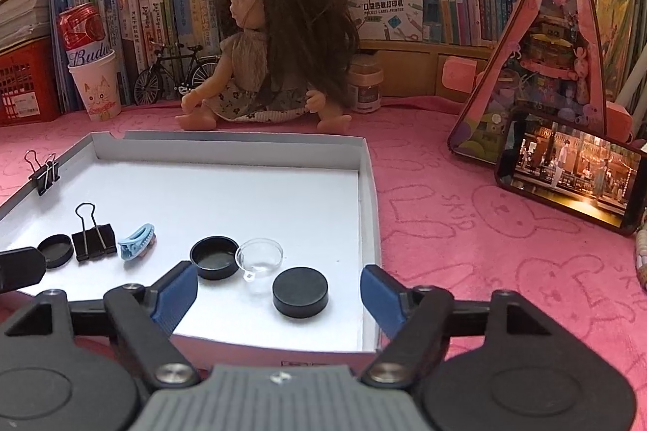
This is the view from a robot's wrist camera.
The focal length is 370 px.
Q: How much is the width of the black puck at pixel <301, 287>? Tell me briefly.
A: Probably around 32 mm.
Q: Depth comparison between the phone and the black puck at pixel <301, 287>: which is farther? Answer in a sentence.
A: My answer is the phone.
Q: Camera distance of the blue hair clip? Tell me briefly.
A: 240 mm from the camera.
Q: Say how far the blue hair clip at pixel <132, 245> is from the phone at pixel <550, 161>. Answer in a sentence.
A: I get 362 mm.
